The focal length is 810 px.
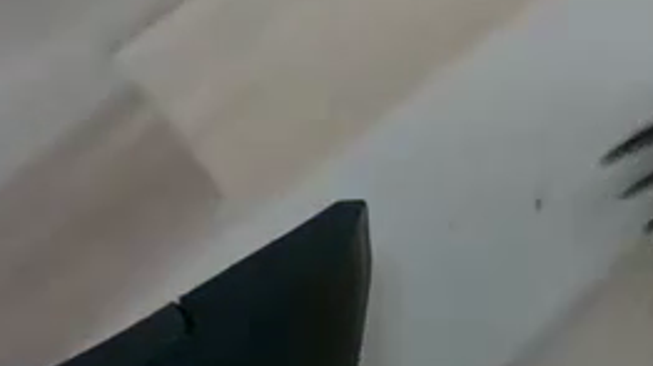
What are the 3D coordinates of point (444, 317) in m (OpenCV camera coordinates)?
(0.019, 0.021, 0.126)

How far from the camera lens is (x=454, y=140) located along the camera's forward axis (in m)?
0.134

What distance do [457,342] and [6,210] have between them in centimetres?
7.3

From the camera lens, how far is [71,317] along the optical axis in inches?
5.27

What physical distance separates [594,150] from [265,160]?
55 mm

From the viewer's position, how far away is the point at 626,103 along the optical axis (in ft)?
0.434

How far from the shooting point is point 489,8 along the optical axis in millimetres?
140

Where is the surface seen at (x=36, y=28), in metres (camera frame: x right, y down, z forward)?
(-0.048, -0.027, 0.149)

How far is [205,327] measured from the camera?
2.97 inches

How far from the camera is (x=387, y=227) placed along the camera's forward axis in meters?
0.131

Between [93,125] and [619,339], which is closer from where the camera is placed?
[619,339]

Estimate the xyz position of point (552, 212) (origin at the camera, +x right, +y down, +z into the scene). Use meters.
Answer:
(0.037, 0.005, 0.129)

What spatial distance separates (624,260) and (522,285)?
17mm

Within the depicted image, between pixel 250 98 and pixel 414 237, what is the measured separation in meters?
0.037

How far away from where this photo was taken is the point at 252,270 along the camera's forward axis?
0.289ft

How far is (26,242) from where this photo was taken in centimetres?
13.8

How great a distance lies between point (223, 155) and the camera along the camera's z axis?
0.138 meters

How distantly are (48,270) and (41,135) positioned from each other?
0.073 feet

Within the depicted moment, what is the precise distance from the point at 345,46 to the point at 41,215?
55 mm
